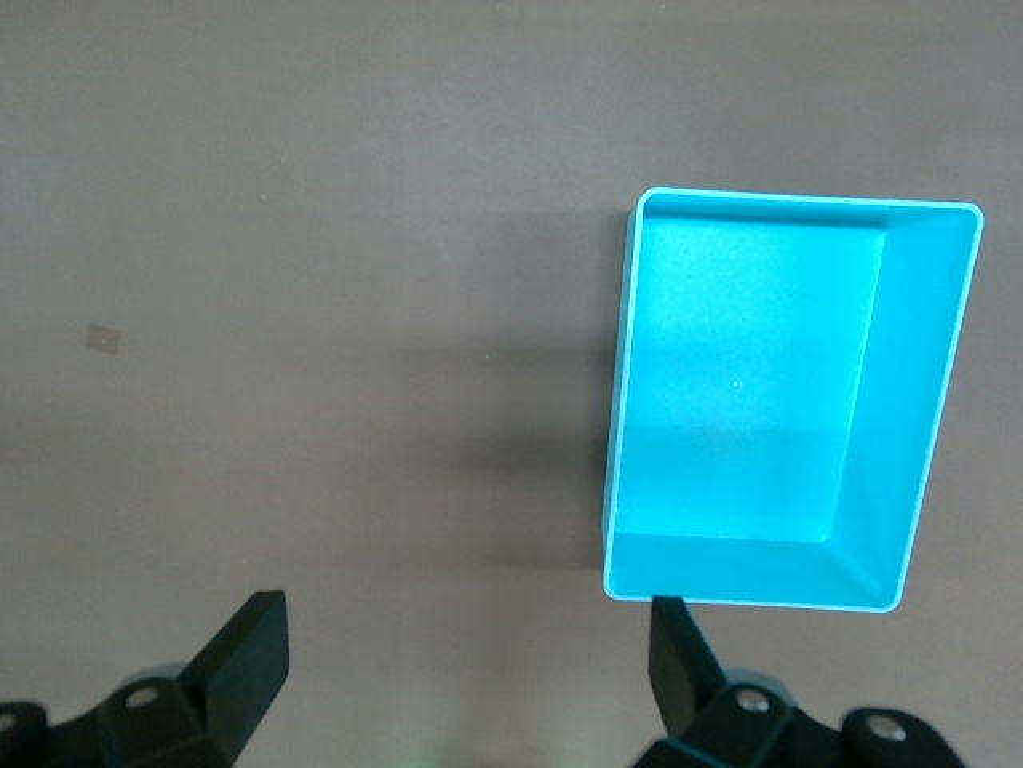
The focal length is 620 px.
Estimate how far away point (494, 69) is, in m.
0.503
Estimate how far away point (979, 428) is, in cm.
56.3
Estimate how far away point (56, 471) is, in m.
0.595
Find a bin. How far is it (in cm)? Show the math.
Position in the image: (617, 402)
Endpoints: (615, 386), (940, 414)
Size in the image = sqrt((940 - 615)**2 + (414 - 386)**2) = 326 px
Actual size ~ 24.4 cm
Depth = focal length * actual size / size in the image = 620 * 24.4 / 326 = 46.4 cm
